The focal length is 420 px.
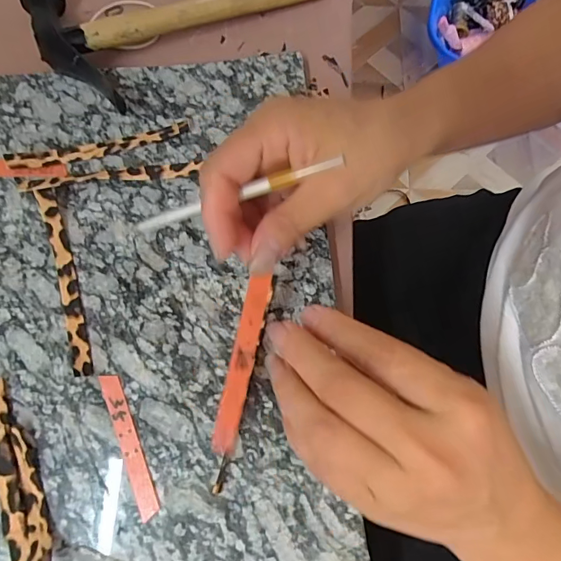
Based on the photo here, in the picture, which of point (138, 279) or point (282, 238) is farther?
point (138, 279)

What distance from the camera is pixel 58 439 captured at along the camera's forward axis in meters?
0.252

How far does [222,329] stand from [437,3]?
112.5 cm

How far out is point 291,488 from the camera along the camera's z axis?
245 mm

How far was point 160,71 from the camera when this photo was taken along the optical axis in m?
0.320

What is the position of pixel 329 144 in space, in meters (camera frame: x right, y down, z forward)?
(0.023, -0.064, 0.194)

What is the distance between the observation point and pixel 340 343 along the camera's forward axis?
7.34 inches

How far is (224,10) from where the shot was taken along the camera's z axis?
329 millimetres

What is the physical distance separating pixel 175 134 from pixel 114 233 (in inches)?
3.34

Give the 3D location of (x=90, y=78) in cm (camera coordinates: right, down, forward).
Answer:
(-14.2, -15.0, 30.6)

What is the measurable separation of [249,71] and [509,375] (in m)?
0.294

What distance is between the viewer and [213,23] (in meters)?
0.337

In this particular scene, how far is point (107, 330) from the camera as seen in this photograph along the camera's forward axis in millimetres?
270

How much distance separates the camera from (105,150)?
0.990 feet

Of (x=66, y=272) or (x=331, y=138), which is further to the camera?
(x=66, y=272)

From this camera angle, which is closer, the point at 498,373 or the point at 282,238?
the point at 282,238

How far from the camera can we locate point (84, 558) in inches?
9.29

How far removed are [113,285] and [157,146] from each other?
10.7 cm

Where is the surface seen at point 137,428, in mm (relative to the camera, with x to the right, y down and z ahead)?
(-87, 89, 254)

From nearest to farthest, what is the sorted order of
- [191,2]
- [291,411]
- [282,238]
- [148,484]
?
1. [291,411]
2. [282,238]
3. [148,484]
4. [191,2]

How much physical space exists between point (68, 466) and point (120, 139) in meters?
0.221

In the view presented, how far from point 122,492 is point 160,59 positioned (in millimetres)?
321

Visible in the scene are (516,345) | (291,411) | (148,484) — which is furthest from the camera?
(516,345)
